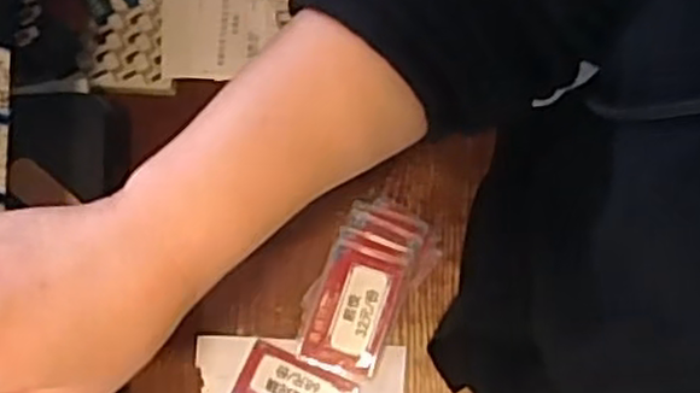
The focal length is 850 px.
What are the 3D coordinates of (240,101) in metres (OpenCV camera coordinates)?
(-0.045, -0.039, 0.351)

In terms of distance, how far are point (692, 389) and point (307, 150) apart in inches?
6.67

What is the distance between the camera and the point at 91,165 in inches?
25.17

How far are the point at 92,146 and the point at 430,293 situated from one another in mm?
275

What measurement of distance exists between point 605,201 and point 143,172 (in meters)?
0.18

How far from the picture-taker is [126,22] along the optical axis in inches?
27.23

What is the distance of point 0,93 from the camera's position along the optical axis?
0.45 metres

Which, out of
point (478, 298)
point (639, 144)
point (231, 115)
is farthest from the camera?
point (478, 298)

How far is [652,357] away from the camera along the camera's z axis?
0.30 metres

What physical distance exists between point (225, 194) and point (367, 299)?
1.007 feet

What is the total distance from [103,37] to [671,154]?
1.752 feet

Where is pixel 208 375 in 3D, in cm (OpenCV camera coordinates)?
(-10.5, 13.3, 63.3)

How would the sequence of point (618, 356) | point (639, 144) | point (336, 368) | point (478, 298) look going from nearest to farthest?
point (639, 144) → point (618, 356) → point (478, 298) → point (336, 368)

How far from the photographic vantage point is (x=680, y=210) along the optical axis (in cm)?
26.7

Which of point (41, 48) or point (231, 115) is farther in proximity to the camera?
point (41, 48)

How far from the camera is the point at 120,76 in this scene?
686mm

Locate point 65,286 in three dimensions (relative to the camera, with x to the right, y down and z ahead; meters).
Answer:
(-0.106, 0.033, 0.320)

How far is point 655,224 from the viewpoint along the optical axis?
0.920ft

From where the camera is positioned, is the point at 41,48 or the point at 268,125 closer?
the point at 268,125

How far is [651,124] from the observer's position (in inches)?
10.57

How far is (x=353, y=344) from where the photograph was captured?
0.62 meters

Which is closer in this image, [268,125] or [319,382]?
[268,125]

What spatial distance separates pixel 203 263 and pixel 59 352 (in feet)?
0.20
